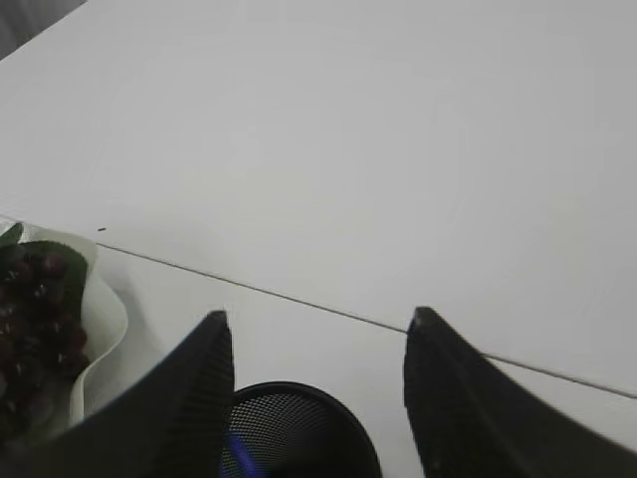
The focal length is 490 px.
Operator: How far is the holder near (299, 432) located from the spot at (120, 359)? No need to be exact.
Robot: 182 millimeters
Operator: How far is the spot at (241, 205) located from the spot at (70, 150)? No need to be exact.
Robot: 222 millimeters
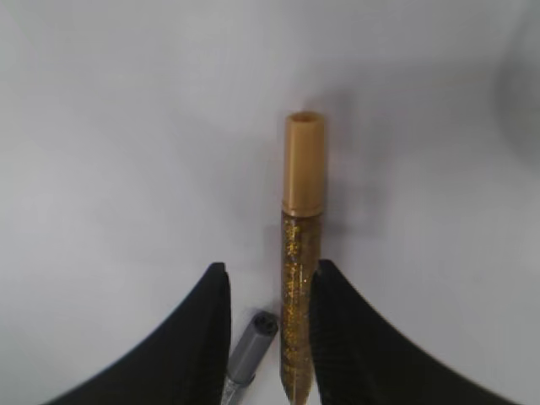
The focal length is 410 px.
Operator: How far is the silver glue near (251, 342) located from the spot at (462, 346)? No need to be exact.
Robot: 85 millimeters
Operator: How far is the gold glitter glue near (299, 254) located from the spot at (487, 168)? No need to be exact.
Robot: 67 millimeters
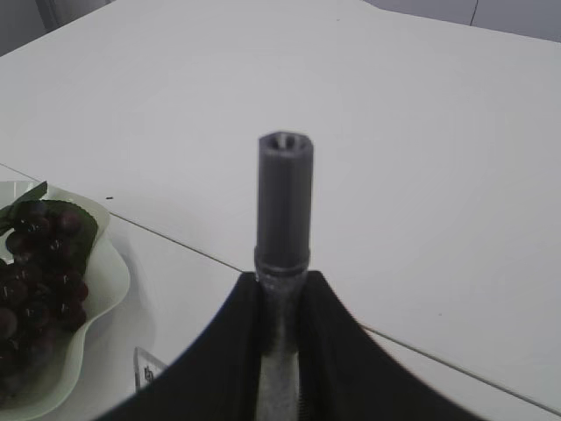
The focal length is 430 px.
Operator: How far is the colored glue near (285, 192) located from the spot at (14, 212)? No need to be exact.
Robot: 273 millimeters
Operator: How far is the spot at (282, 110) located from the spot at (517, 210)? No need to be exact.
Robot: 282 millimeters
